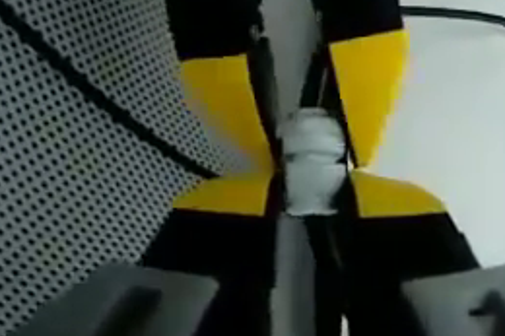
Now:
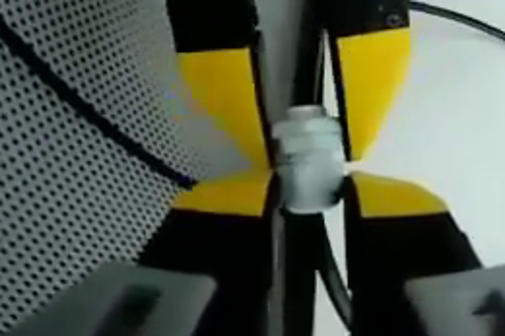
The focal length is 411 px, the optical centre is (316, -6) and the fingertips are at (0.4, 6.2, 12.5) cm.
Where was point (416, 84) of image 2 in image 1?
[425, 83]
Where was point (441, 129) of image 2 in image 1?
[461, 123]
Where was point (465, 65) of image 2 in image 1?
[483, 58]
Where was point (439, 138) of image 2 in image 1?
[457, 134]
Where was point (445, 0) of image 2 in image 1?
out of view
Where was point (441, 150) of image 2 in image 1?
[461, 144]
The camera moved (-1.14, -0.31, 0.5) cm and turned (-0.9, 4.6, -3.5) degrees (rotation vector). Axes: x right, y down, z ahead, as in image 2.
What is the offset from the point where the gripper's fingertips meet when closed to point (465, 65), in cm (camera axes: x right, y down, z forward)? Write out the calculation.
Match in image 1: (483, 58)
Lens distortion: too large to triangulate
Estimated depth ≈ 27.1 cm
Right of the camera ≈ 10.4 cm
Down from the camera ≈ 4.9 cm
From the fingertips = (right, down, depth) − fingertips = (10.4, 4.9, 27.1) − (0.4, 6.2, 12.5) = (10.0, -1.3, 14.6) cm
Is that point where the fingertips would close? no
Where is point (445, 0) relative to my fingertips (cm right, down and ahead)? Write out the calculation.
Match in image 1: out of view, so can't triangulate
Estimated depth ≈ 30.3 cm
Right of the camera ≈ 9.9 cm
Down from the camera ≈ 0.5 cm
From the fingertips = (right, down, depth) − fingertips = (9.9, 0.5, 30.3) − (0.4, 6.2, 12.5) = (9.5, -5.7, 17.8) cm
Is that point where the fingertips would close? no
